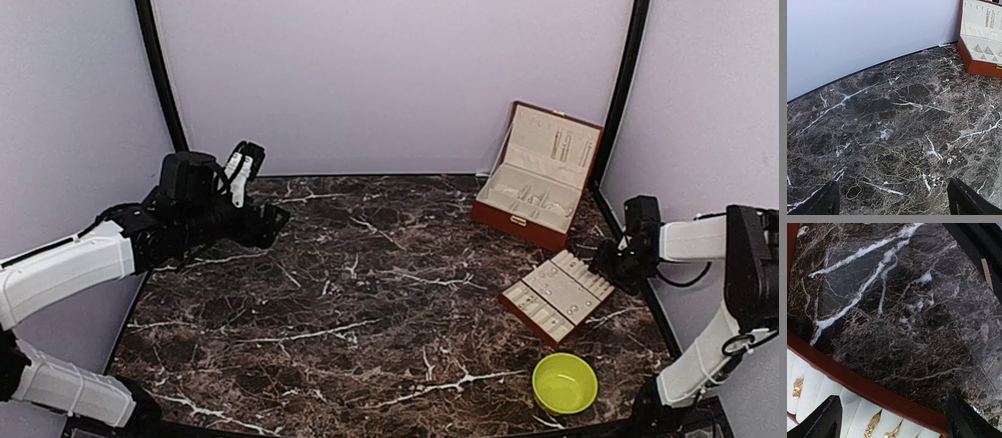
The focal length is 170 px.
Question: How far vertically does the compartment tray @ (x=857, y=386) sit from the gripper's forward line, in the gripper's own frame (centimeters)?
Answer: up 0.3

Question: L/R offset to the compartment tray @ (x=857, y=386) from the tips (centimeters)?
Answer: left 2.3

Question: Forward distance along the gripper's axis, fingertips to the compartment tray @ (x=857, y=386) (centimeters)?
Answer: 1.3

